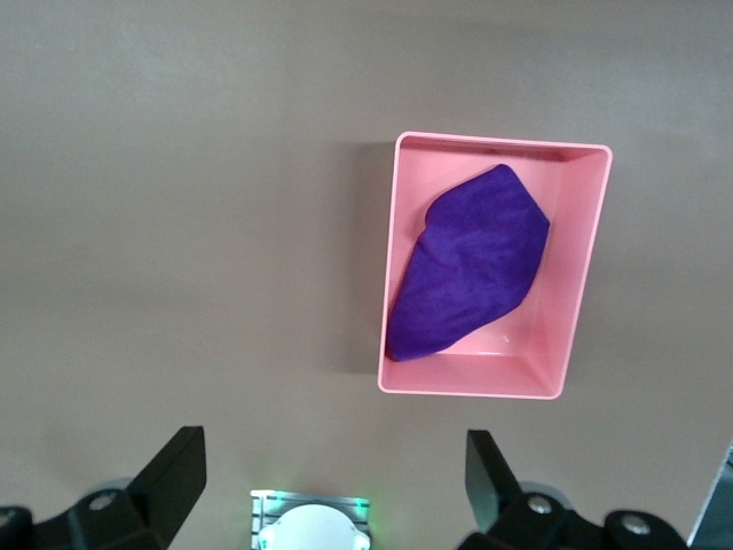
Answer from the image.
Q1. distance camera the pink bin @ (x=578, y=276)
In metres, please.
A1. ~0.54 metres

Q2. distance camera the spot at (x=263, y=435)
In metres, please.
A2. ~0.71 metres

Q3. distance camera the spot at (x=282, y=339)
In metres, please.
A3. ~0.66 metres

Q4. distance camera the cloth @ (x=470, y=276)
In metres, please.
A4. ~0.61 metres

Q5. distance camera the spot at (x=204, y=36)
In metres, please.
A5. ~0.53 metres

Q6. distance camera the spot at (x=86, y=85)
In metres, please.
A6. ~0.55 metres

